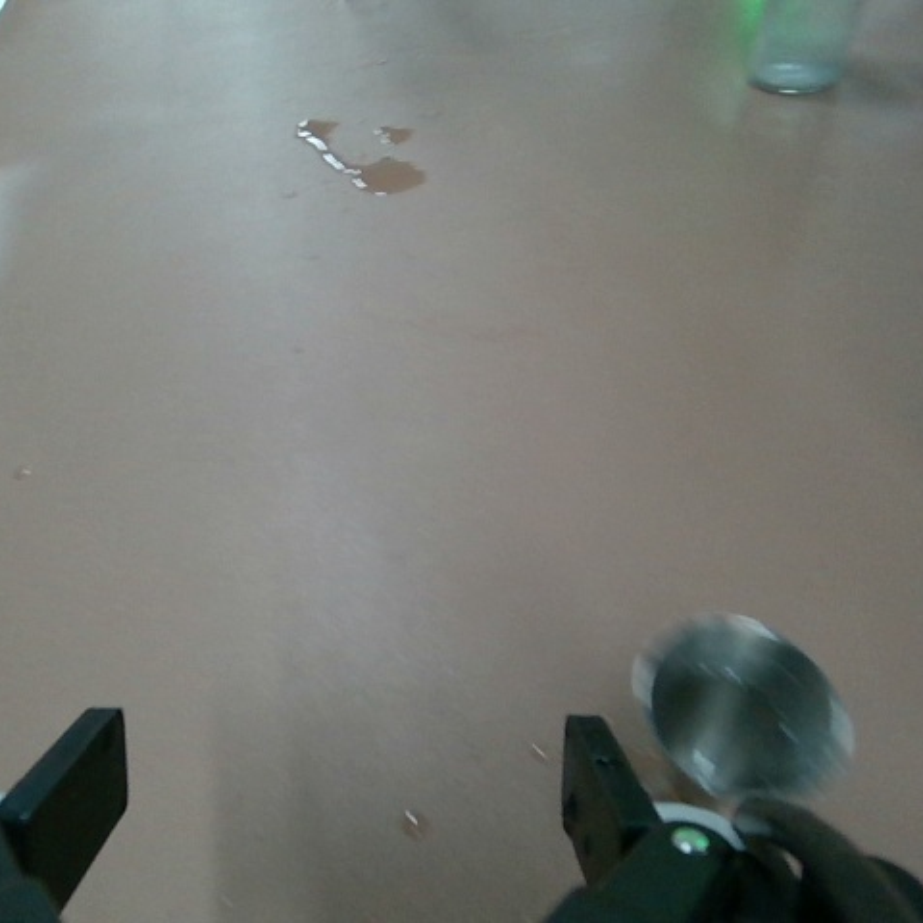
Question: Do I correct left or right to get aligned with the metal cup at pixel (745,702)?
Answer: right

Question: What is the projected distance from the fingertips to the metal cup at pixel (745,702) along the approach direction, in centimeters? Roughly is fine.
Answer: 5 centimeters

